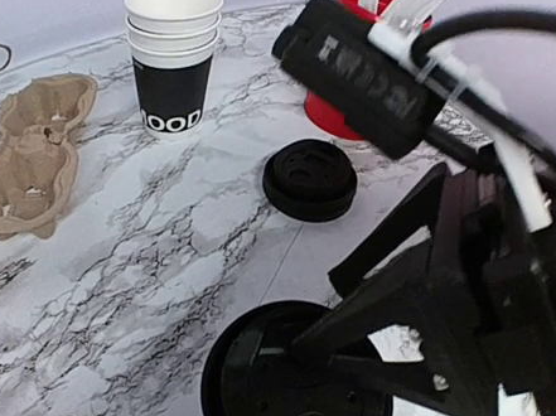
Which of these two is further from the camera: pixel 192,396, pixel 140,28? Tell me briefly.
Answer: Looks like pixel 140,28.
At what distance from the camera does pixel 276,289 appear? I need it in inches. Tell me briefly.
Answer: 13.2 inches or so.
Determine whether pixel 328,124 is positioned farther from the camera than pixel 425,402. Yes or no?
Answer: yes
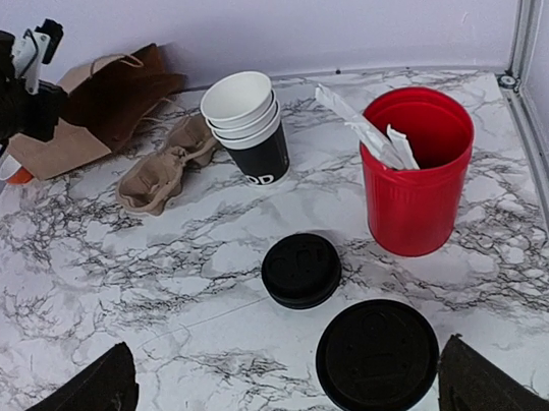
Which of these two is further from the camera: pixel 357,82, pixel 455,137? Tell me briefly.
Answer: Looks like pixel 357,82.
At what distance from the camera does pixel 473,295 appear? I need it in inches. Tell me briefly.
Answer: 12.8 inches or so.
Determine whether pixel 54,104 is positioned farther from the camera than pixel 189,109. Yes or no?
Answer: no
